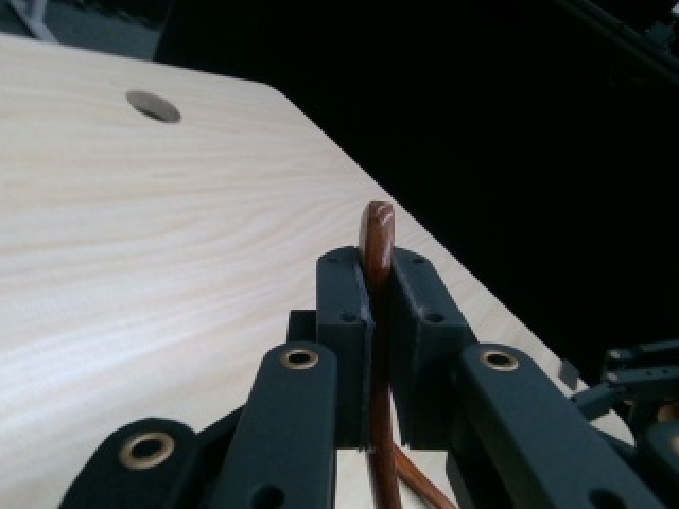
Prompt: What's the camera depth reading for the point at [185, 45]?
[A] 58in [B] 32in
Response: A

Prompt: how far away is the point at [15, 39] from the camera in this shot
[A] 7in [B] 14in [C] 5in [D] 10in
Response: B

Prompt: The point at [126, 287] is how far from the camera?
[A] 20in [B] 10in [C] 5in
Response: B

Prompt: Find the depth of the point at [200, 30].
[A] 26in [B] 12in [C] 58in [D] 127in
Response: C

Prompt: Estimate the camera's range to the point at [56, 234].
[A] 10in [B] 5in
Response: A

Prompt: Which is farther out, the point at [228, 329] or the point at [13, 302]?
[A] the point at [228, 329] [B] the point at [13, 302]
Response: A

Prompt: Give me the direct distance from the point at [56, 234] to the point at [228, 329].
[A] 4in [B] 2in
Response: A

